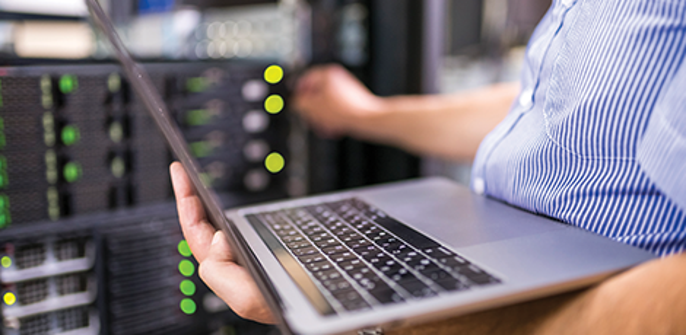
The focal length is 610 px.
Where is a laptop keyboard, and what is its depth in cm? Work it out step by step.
Pixel: (367, 254)
Edges: (247, 216), (498, 280)
Apparent size = √((498 − 247)² + (280 − 216)²) = 259 px
Real size ≈ 20.0 cm
Depth = focal length × real size ÷ apparent size = 610 × 20.0 ÷ 259 = 47.1 cm
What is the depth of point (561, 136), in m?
0.513
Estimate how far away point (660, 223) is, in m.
0.456
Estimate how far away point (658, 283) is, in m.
0.403
